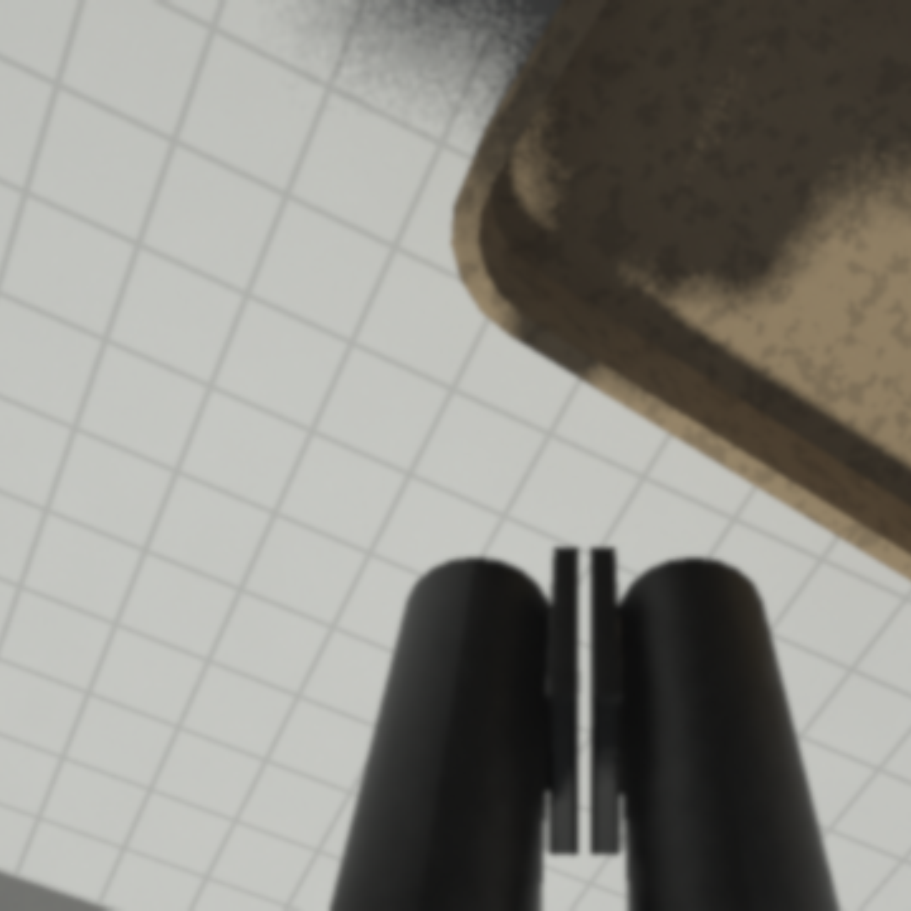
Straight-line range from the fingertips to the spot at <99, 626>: 105 millimeters.
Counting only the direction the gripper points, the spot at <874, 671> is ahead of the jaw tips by 62 millimeters.
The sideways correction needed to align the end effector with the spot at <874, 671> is 44 millimeters right.
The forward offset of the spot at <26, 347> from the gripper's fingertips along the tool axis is 62 millimeters.
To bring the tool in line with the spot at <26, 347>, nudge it left.
